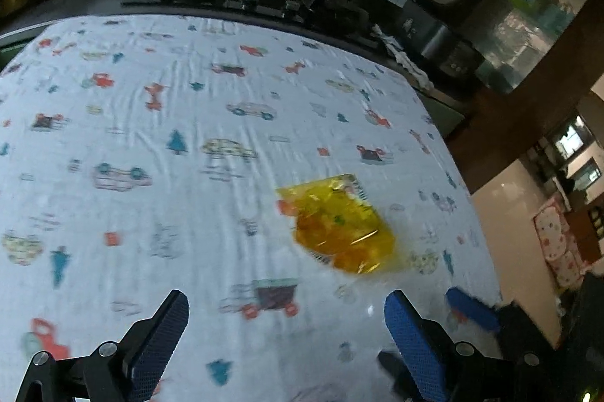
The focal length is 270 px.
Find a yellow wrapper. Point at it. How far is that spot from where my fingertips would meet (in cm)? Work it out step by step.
Where the fingertips would meet: at (286, 290), depth ≈ 13.1 cm
Yellow wrapper: at (339, 224), depth ≈ 20.6 cm
Ahead = object depth - fingertip depth = 20.6 - 13.1 = 7.5 cm
Right of the fingertips ≈ 4.0 cm
Down from the fingertips ≈ -3.1 cm
Total distance = √(ahead² + right² + down²) = √(7.5² + 4.0² + (-3.1)²) = 9.0 cm
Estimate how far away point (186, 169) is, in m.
0.219
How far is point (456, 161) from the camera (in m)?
0.913
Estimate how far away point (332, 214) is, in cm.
20.8
